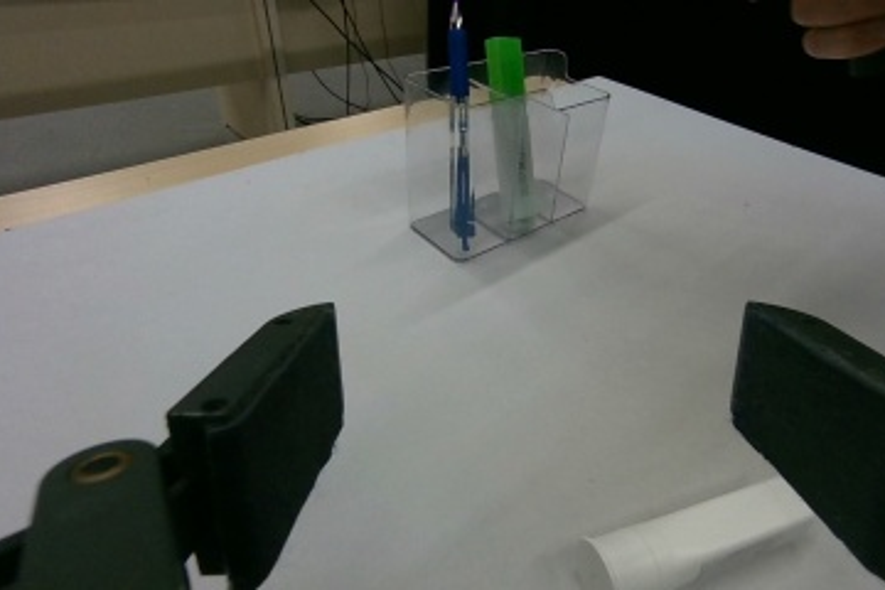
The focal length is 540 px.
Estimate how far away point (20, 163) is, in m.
1.761
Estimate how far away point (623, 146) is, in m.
0.508
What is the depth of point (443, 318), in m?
0.300
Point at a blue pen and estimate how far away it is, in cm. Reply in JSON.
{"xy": [463, 200], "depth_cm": 31.6}
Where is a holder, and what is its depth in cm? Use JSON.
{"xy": [534, 131], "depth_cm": 31.9}
